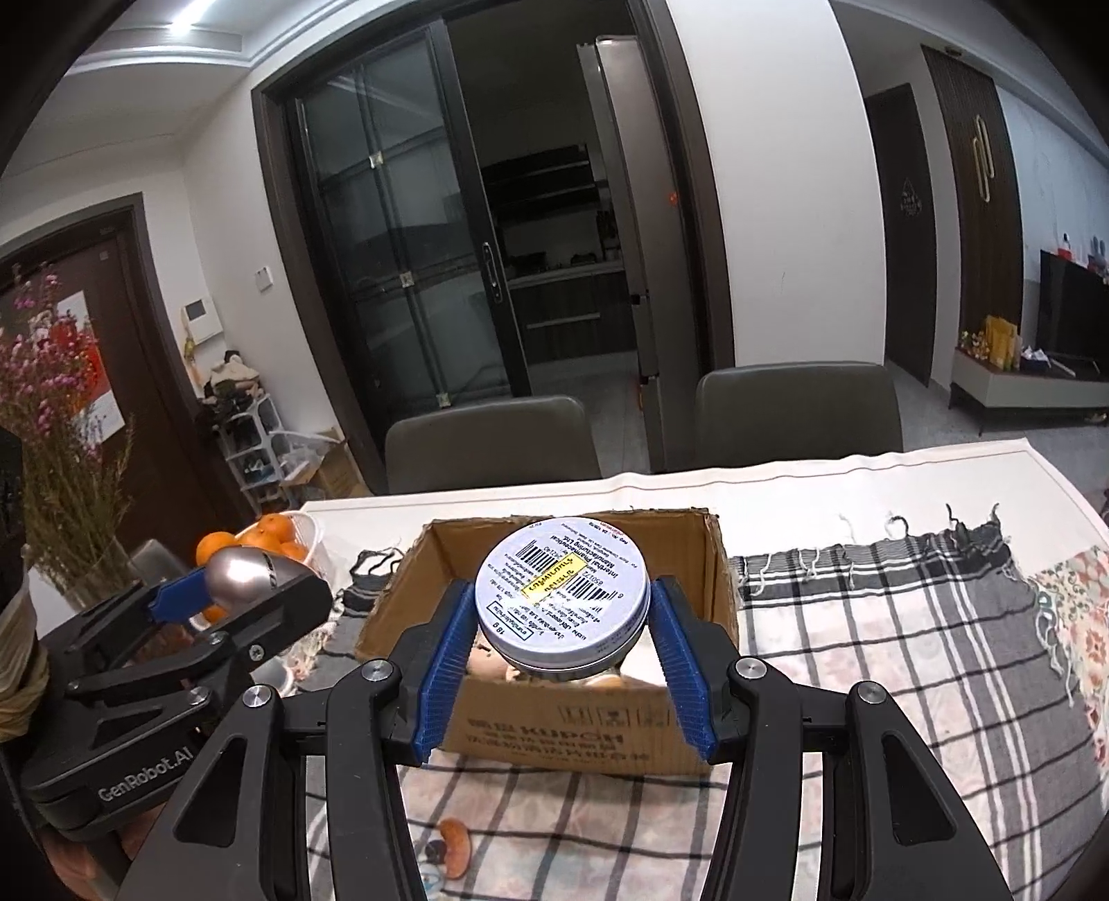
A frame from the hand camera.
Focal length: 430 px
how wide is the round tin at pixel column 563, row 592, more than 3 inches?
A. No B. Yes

A.

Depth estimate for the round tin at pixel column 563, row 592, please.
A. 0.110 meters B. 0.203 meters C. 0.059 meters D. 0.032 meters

A.

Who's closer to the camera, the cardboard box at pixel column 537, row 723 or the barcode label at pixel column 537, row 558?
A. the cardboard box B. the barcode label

B.

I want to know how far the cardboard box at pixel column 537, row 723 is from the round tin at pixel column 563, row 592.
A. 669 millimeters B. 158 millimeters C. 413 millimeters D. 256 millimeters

B.

